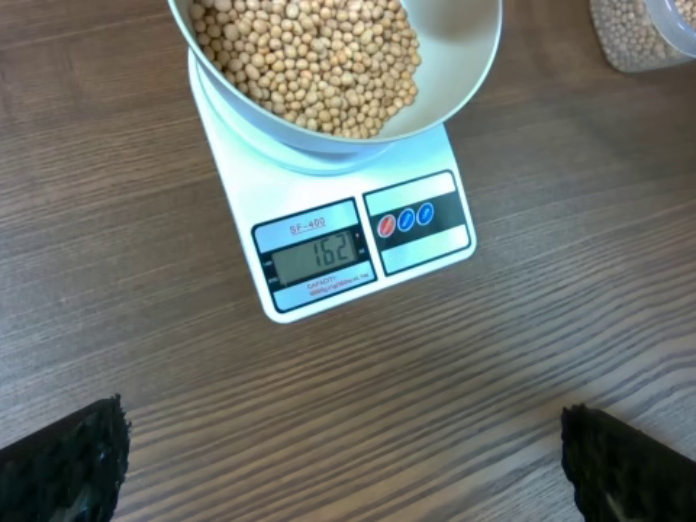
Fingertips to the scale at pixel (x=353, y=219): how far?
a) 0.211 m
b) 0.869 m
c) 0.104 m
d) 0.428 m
a)
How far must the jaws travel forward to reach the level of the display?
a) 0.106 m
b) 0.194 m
b)
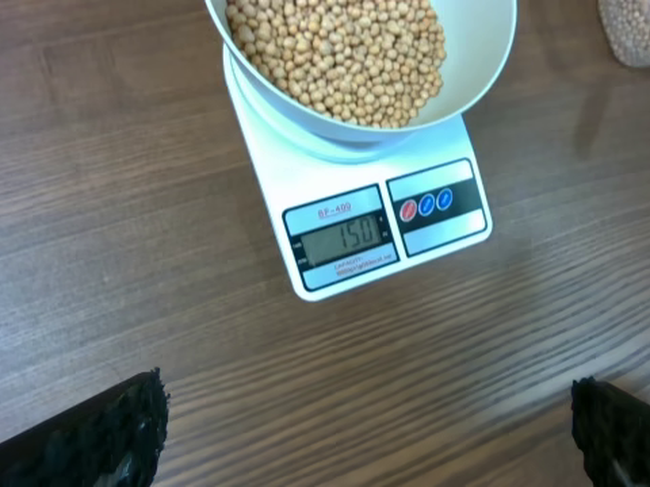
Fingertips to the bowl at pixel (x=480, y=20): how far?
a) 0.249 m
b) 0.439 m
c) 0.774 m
a)
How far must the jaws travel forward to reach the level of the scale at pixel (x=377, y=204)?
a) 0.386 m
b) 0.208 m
b)
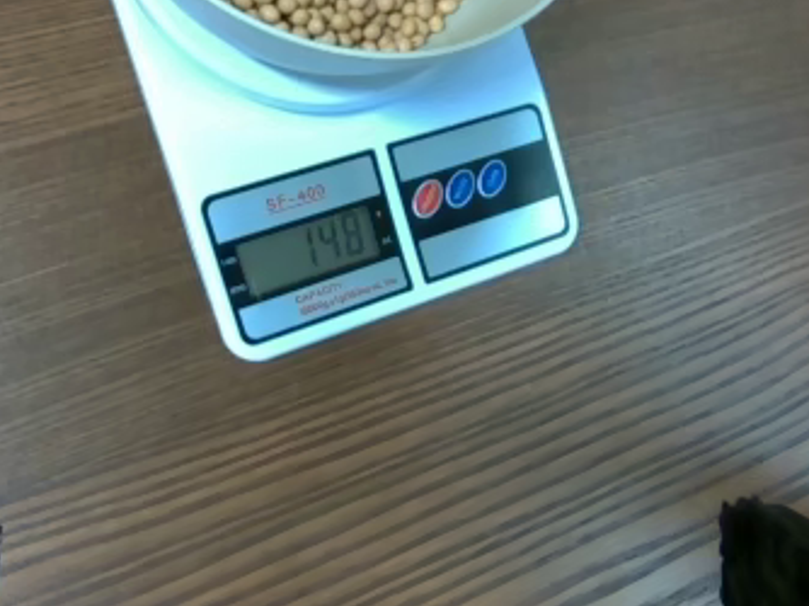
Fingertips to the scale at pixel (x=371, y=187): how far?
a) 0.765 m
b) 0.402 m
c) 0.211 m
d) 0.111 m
c)
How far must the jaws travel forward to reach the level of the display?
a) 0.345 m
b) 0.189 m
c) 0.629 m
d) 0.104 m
b)
